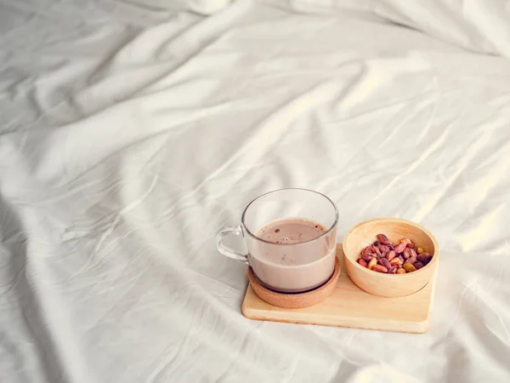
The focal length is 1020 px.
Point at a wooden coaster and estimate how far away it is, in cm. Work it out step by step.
Position in the image: (351, 308)
Endpoints: (242, 306), (429, 310)
Apparent size = √((429 − 242)² + (310 − 306)²) = 187 px
True size ≈ 18.8 cm
Depth = focal length × true size / apparent size = 1020 × 18.8 / 187 = 102.5 cm
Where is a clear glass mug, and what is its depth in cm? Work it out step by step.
Position in the image: (295, 255)
Endpoints: (217, 237), (336, 243)
Apparent size = √((336 − 217)² + (243 − 237)²) = 119 px
True size ≈ 12.1 cm
Depth = focal length × true size / apparent size = 1020 × 12.1 / 119 = 103.7 cm
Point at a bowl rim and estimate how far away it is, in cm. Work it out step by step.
Position in the image: (393, 220)
Endpoints: (342, 242), (439, 251)
Apparent size = √((439 − 342)² + (251 − 242)²) = 97 px
True size ≈ 9.8 cm
Depth = focal length × true size / apparent size = 1020 × 9.8 / 97 = 103.1 cm
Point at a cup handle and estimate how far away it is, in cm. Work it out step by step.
Position in the image: (228, 249)
Endpoints: (223, 227), (243, 262)
Apparent size = √((243 − 223)² + (262 − 227)²) = 40 px
True size ≈ 4.2 cm
Depth = focal length × true size / apparent size = 1020 × 4.2 / 40 = 107.1 cm
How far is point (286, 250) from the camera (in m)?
1.030
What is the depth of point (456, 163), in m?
1.257
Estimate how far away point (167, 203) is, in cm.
124.2
